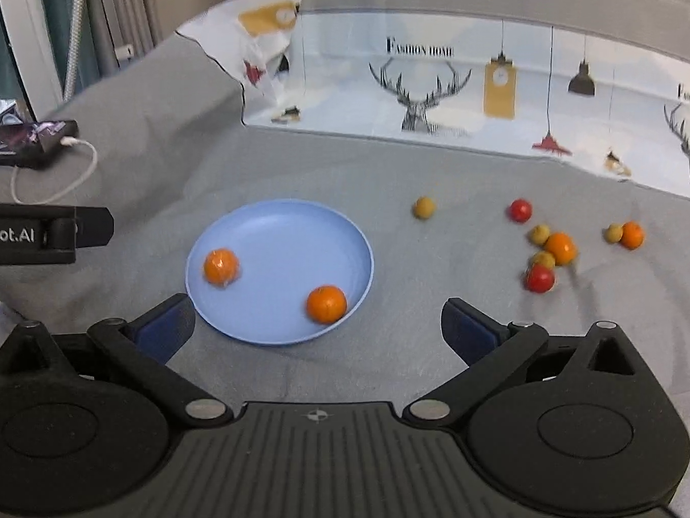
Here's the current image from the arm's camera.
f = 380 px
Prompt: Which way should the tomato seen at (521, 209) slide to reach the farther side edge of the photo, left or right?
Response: left

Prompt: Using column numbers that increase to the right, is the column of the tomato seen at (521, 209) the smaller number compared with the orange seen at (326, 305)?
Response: no

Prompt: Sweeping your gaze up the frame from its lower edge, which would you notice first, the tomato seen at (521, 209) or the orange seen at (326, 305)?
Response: the orange

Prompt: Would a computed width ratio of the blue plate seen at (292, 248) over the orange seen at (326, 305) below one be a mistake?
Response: yes

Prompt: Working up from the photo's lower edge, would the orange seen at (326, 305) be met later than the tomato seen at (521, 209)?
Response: no

